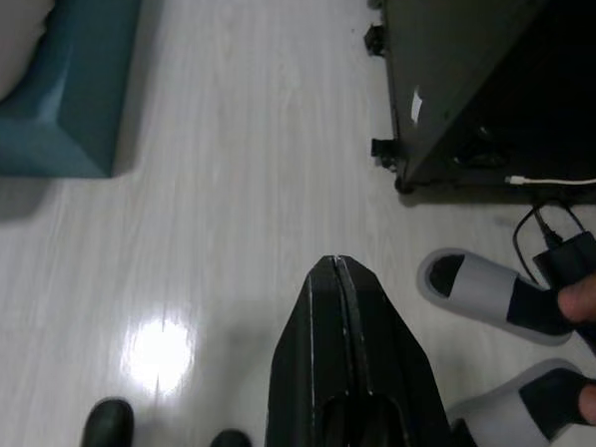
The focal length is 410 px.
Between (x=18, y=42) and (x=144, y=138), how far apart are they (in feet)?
0.904

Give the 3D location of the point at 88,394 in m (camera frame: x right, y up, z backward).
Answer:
(-0.303, -0.247, -0.591)

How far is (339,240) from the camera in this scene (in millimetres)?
701

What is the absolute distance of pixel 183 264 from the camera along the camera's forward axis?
66.9 cm

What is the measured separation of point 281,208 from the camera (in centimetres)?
72.1

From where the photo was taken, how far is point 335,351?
0.073 metres

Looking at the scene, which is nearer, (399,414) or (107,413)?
(399,414)

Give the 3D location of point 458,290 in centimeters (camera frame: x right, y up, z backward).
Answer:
(24.9, -10.4, -62.5)

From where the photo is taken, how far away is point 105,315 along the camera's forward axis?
0.631 metres

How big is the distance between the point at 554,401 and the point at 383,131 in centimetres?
52.7

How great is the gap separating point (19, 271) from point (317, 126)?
0.572m

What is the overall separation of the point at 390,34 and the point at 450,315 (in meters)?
0.525

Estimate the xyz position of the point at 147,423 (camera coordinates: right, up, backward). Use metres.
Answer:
(-0.215, -0.285, -0.584)

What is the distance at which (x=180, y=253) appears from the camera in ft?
2.217

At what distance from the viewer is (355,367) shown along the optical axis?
0.233ft

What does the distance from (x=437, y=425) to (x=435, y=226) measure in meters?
0.691

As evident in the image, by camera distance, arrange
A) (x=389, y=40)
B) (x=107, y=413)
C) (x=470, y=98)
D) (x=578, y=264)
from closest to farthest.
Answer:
(x=470, y=98), (x=107, y=413), (x=578, y=264), (x=389, y=40)

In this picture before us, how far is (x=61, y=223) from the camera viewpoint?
681mm

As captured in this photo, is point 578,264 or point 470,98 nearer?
point 470,98

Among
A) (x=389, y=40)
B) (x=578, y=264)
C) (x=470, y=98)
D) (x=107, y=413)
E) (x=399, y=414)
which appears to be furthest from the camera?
(x=389, y=40)

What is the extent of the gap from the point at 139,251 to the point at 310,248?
0.285 metres

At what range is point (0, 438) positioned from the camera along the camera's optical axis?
568 millimetres
